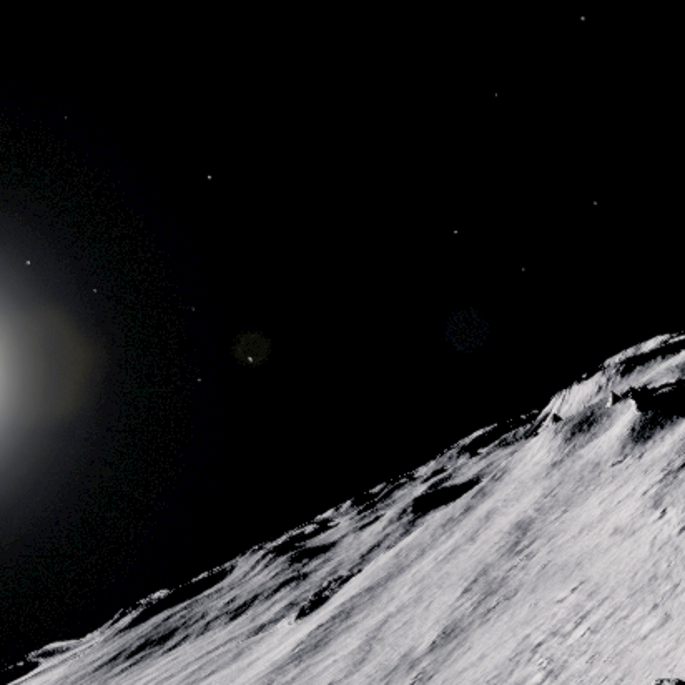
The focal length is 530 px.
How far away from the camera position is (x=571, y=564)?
127 ft

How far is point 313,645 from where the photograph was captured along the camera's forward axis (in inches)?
2680

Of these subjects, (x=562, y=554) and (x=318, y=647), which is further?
(x=318, y=647)

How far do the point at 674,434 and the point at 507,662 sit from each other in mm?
36605

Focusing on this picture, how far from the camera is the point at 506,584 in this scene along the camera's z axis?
43792 mm

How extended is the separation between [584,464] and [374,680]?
4022cm

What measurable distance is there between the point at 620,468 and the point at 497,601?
81.5 ft

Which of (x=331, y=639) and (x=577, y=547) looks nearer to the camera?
(x=577, y=547)

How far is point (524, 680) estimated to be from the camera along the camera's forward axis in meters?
27.4

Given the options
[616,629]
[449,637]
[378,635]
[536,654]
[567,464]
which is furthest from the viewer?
[567,464]

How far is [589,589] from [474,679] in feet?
29.0

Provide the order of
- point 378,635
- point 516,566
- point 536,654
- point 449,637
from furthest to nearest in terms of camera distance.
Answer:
point 378,635 → point 516,566 → point 449,637 → point 536,654

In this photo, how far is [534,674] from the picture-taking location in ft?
89.5

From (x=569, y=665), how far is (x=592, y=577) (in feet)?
32.5

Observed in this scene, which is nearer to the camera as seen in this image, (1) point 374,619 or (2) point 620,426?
(1) point 374,619

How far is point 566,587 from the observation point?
35.3 meters

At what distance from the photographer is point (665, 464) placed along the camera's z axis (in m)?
47.7

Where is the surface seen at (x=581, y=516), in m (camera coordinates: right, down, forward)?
(22.05, 16.11, 49.03)

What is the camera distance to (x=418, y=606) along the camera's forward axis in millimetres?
56357

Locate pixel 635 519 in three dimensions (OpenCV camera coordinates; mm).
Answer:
(21473, 12998, 38812)

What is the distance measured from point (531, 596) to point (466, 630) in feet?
18.6

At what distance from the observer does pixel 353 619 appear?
71741 mm

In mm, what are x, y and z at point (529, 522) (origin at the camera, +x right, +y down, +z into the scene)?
(21064, 20362, 59731)
